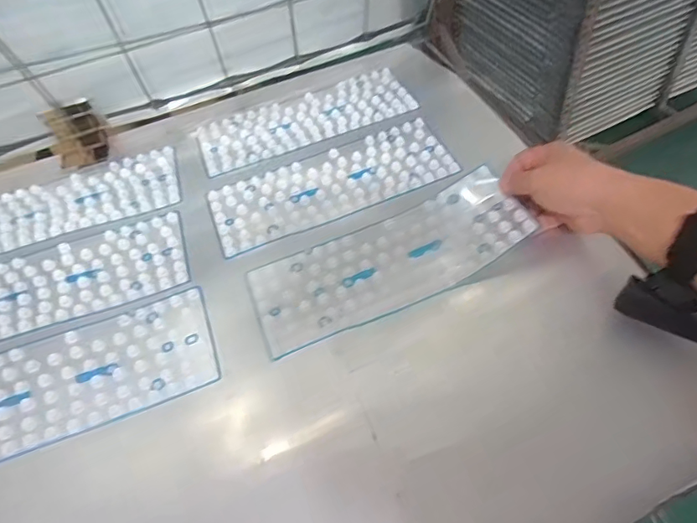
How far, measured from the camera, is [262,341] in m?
0.464

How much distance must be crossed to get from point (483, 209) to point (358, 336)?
18.0 cm

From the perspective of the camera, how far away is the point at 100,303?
0.512 meters

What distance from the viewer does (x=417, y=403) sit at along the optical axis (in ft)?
1.302

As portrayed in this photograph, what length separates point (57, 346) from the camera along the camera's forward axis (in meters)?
0.483

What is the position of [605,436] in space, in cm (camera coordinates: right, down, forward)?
(19.4, 13.2, 35.9)

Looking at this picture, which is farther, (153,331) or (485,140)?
(485,140)

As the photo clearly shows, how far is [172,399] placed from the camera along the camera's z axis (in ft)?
1.453

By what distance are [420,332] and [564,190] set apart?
0.178 meters

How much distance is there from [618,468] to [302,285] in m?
0.310

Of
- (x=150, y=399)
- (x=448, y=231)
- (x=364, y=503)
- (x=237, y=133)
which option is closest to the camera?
(x=364, y=503)

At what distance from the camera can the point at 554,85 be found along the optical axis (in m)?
1.433

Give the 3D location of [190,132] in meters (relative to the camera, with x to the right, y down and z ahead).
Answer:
(-0.203, -0.168, 0.663)

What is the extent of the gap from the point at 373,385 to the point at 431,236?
0.167 meters

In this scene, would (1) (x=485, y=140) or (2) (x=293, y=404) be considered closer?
(2) (x=293, y=404)

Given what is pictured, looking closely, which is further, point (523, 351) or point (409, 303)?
point (409, 303)

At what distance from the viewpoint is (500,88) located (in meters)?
1.637

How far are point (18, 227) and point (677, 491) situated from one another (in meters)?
0.684

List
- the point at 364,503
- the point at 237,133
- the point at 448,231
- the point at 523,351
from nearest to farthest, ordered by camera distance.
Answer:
the point at 364,503 < the point at 523,351 < the point at 448,231 < the point at 237,133

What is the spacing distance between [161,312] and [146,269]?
0.198ft

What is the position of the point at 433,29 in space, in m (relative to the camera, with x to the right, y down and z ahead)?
(0.123, -0.333, 0.706)

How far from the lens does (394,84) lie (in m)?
0.659

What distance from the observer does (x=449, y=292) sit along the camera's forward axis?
1.502 feet
